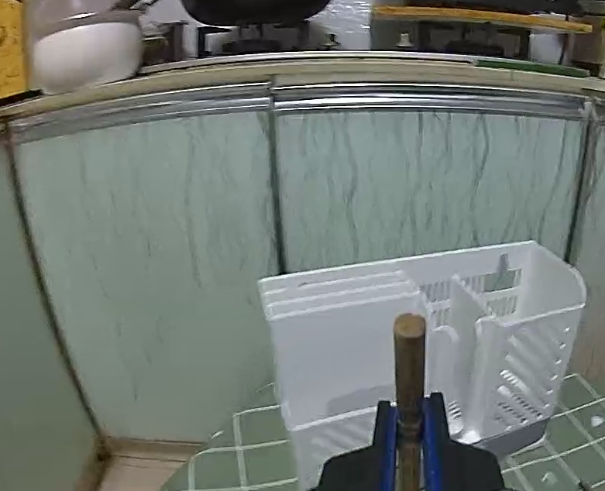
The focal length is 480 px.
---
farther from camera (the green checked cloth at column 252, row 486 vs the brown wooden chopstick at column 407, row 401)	The green checked cloth
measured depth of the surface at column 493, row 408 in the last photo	0.346 m
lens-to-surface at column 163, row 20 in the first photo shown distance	1.125 m
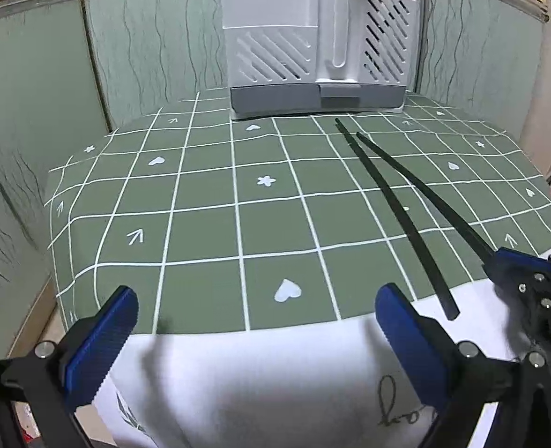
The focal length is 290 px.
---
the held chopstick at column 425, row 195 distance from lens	0.217 m
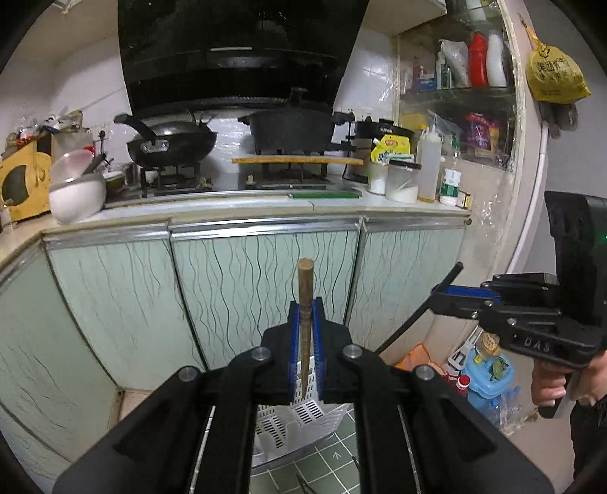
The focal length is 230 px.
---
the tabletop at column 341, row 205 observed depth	0.530 m
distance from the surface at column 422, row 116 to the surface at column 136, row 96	1.248 m
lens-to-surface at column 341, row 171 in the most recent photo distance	1.028 m
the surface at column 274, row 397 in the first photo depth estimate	0.498 m
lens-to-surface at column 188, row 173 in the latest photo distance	0.740 m
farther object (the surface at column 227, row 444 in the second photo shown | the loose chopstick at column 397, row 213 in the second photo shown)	The loose chopstick at column 397, row 213 in the second photo shown
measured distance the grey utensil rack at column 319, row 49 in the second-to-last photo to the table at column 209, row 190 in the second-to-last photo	0.211 m
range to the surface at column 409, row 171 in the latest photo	0.604 m
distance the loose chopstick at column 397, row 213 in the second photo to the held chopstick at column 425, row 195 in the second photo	0.041 m
